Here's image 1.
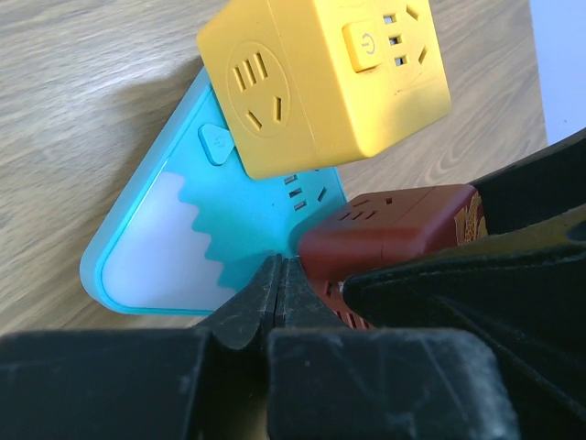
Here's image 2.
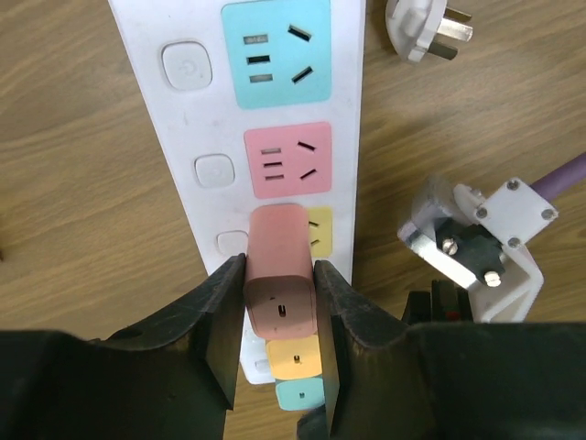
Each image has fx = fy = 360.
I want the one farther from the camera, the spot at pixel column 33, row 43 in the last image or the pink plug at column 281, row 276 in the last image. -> spot at pixel column 33, row 43 in the last image
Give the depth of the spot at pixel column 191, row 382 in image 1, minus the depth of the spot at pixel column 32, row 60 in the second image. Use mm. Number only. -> -158
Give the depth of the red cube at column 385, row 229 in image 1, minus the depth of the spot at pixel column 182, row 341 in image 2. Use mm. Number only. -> 53
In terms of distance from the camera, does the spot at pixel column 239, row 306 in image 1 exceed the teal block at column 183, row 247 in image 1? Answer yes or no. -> No
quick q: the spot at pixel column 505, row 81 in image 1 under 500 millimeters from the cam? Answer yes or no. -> Yes
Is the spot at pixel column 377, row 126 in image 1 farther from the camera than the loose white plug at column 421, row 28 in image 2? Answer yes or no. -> No
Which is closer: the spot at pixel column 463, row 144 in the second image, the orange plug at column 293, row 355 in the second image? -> orange plug at column 293, row 355 in the second image
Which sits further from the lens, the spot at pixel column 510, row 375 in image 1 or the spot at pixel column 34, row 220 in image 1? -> spot at pixel column 34, row 220 in image 1
